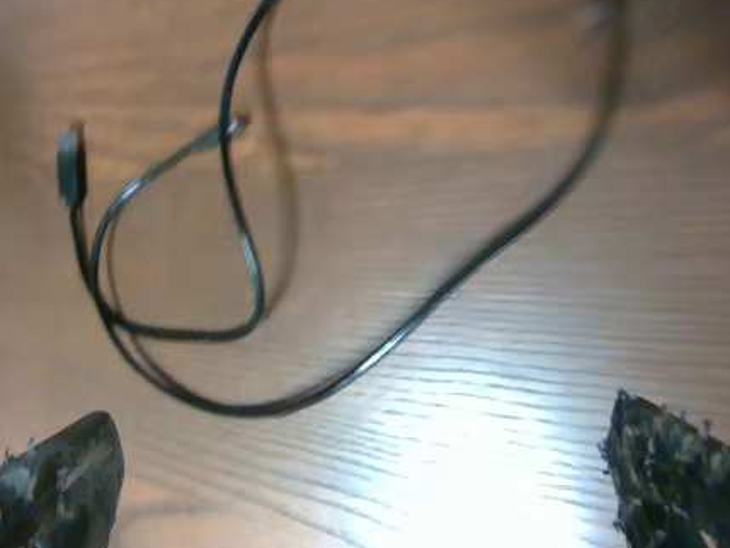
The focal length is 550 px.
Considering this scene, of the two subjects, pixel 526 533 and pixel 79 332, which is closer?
pixel 526 533

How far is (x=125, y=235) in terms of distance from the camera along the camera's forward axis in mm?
302

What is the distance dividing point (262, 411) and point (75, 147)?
0.608 feet

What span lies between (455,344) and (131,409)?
199mm

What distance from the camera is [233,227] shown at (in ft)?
0.880

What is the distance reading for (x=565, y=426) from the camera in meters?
0.212

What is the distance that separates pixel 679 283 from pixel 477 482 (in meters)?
0.110

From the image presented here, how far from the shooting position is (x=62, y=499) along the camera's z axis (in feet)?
0.251

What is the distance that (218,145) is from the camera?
26.6 cm

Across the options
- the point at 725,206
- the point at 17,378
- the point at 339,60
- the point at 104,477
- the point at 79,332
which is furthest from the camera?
the point at 17,378

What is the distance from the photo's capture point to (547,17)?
19.7 cm

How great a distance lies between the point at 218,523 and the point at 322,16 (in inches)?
10.24

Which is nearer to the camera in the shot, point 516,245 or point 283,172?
point 516,245

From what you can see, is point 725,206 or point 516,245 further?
point 516,245

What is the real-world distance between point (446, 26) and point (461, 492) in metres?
0.189

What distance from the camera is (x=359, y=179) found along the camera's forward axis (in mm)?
236

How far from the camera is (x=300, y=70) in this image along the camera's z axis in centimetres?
24.2

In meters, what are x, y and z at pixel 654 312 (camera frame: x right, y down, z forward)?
(0.100, 0.013, 0.194)

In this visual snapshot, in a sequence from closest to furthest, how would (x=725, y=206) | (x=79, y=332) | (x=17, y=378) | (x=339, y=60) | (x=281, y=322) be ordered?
1. (x=725, y=206)
2. (x=339, y=60)
3. (x=281, y=322)
4. (x=79, y=332)
5. (x=17, y=378)

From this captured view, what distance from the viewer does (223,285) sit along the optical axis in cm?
27.6

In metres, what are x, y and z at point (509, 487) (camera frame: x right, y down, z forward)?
(0.058, 0.086, 0.224)

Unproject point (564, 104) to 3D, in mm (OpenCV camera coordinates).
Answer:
(71, -61, 198)

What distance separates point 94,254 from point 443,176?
212 mm
